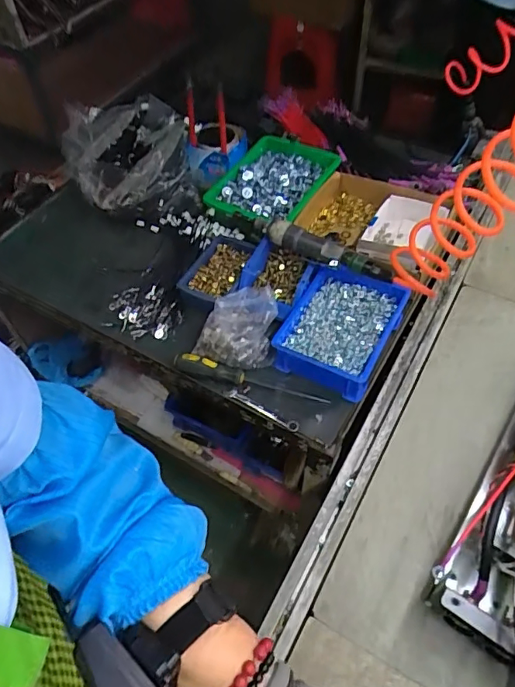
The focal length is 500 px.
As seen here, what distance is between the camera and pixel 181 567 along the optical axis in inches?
12.74

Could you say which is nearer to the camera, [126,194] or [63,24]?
[126,194]

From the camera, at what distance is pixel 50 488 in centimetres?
30.3

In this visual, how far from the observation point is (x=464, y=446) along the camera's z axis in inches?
28.03

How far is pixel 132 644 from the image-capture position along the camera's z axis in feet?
0.95

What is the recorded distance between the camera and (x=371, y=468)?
69.1 cm

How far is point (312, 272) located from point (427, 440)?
12.25 inches

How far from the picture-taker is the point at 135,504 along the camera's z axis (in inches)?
12.77

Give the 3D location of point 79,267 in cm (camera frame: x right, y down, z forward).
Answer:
(-33.2, -14.3, 93.0)

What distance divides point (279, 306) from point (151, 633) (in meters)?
0.55

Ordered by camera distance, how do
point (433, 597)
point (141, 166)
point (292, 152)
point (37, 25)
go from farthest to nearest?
point (37, 25)
point (292, 152)
point (141, 166)
point (433, 597)

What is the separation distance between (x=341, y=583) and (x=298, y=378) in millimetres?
290

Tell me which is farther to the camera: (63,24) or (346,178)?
(63,24)

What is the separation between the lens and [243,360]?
75.1 cm

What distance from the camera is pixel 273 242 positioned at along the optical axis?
836mm

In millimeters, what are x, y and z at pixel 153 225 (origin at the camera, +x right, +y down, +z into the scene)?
(-200, -228, 961)

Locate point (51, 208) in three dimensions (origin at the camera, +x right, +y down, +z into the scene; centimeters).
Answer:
(-42.8, -28.1, 103.5)

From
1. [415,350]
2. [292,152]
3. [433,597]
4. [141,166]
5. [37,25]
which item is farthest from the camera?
[37,25]

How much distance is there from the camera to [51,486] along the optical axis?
30.3 cm

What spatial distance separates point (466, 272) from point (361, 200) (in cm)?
24.5

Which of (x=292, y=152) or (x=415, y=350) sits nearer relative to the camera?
(x=415, y=350)

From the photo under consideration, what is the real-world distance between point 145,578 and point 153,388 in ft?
2.88

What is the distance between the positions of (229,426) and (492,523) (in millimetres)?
618
